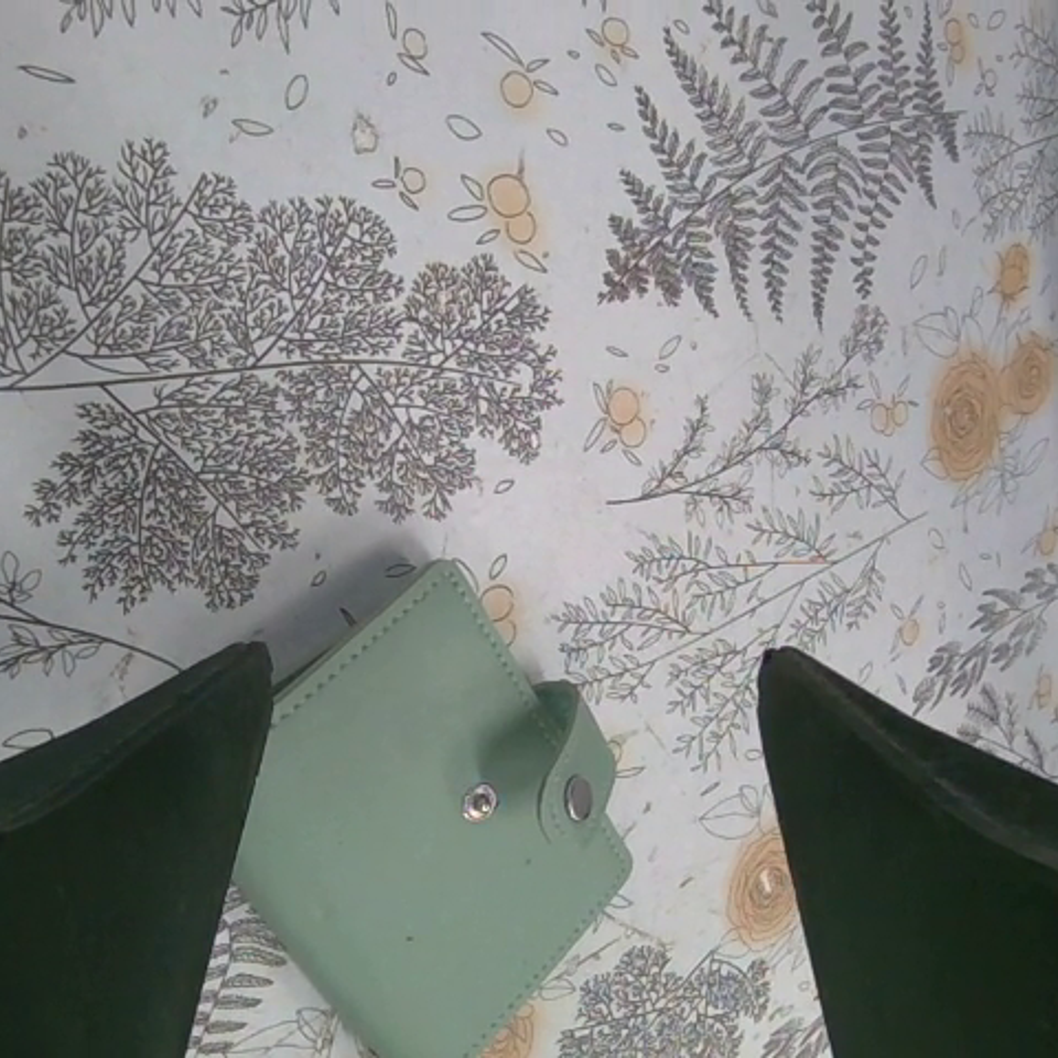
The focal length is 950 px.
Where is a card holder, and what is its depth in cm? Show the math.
Position in the image: (408, 880)
Edge pixels: (288, 951), (579, 695)
Apparent span = √((579 − 288)² + (951 − 695)²) = 388 px
Real span ≈ 8.5 cm
Distance from the camera = focal length × real span / apparent span = 950 × 8.5 / 388 = 20.8 cm
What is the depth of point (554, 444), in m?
0.24
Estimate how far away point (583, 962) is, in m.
0.26
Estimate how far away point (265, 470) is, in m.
0.20
